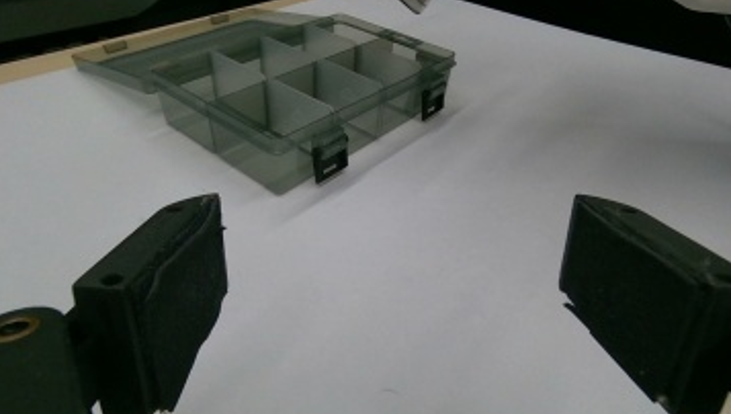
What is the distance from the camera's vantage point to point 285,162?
10.57 inches

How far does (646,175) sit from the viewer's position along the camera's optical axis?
32.7 cm

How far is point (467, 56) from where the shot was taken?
1.605 ft

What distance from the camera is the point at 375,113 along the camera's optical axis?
1.028 feet

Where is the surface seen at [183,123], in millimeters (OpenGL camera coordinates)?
(-129, 59, -317)

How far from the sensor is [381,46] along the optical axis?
396mm

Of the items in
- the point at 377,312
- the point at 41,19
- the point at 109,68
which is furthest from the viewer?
the point at 41,19

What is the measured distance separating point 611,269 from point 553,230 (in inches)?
7.62

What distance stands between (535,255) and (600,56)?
0.39 meters

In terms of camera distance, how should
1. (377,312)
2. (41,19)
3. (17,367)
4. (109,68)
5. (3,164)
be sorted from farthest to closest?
(41,19) > (109,68) > (3,164) > (377,312) > (17,367)

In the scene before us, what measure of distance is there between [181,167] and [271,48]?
5.23 inches

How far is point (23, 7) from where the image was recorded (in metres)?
1.46

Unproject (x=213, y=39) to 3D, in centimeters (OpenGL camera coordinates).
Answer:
(-15.2, 16.7, -44.9)

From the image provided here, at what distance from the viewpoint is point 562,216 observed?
0.925ft

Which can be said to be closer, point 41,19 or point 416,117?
point 416,117

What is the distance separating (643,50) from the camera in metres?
0.55

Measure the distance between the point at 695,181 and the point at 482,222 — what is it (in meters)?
0.18

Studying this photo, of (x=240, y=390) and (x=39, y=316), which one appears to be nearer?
(x=39, y=316)

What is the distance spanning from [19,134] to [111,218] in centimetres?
12.7

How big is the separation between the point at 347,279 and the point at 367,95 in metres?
0.13

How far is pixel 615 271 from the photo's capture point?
8.7 centimetres

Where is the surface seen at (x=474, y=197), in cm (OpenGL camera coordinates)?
(7.1, 0.6, -29.0)

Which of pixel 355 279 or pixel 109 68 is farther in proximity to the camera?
pixel 109 68
